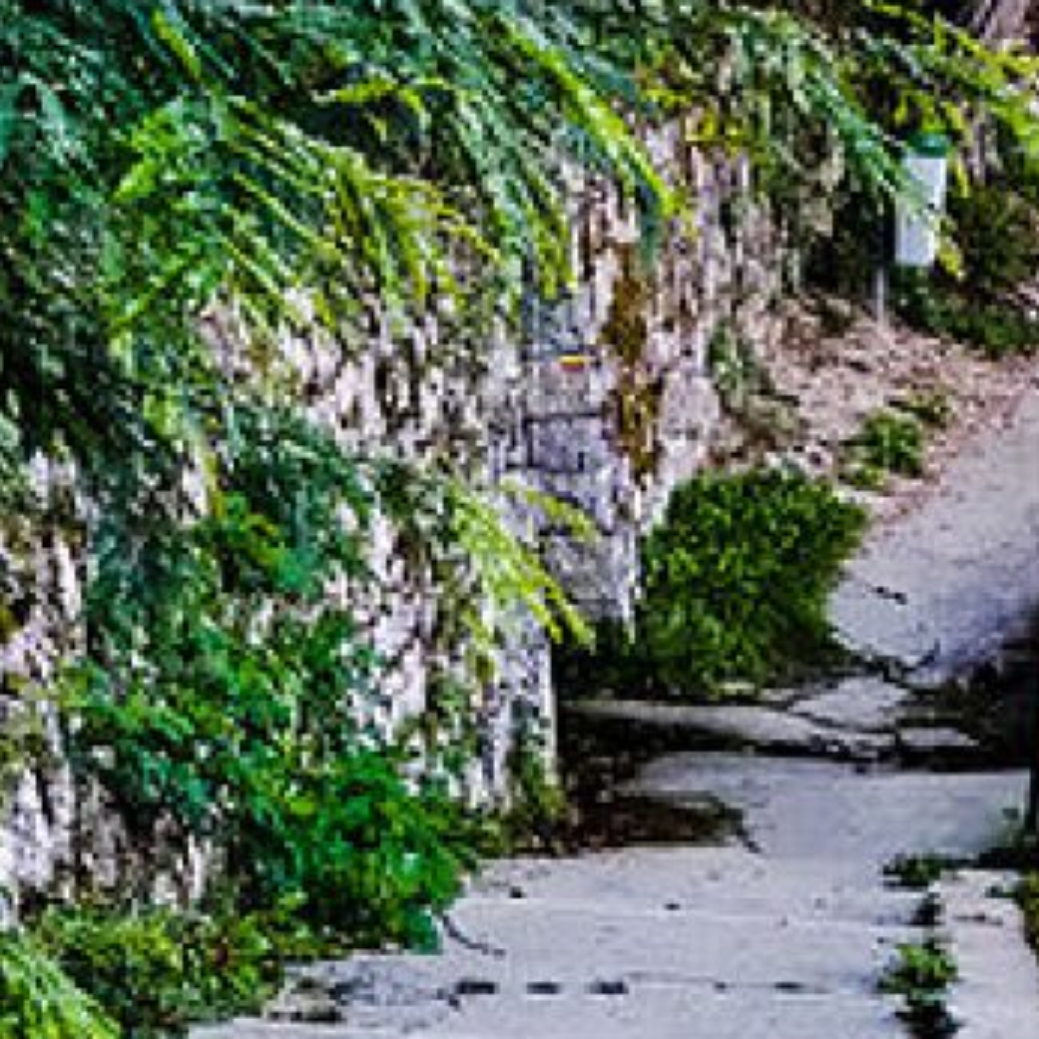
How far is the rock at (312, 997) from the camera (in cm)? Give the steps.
Edge pixels: (265, 1008), (346, 1016)
Real size ~ 19.4 cm
Size in the image = sqrt((346 - 265)**2 + (1016 - 1008)**2) = 81 px
Focal length ~ 2560 px
Distance = focal length * real size / size in the image = 2560 * 19.4 / 81 = 613.1 cm
